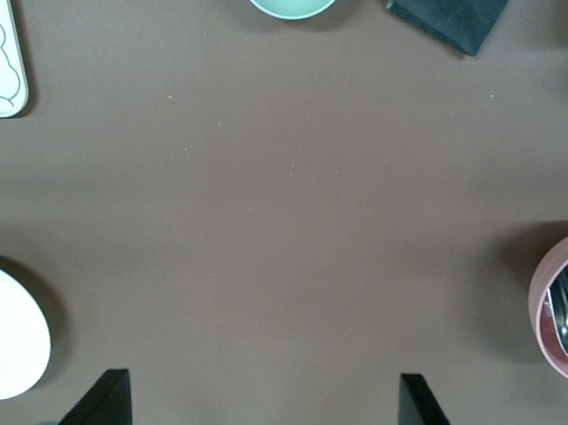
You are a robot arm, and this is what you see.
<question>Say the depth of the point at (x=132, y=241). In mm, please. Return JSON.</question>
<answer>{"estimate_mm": 607}</answer>
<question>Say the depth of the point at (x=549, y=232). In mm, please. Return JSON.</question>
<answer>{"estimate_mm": 553}</answer>
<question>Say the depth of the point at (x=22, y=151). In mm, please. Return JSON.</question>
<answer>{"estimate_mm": 584}</answer>
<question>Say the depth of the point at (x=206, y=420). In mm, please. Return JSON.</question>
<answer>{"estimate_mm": 684}</answer>
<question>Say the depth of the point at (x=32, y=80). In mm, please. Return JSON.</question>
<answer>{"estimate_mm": 556}</answer>
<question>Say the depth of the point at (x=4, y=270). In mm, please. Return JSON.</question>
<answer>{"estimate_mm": 637}</answer>
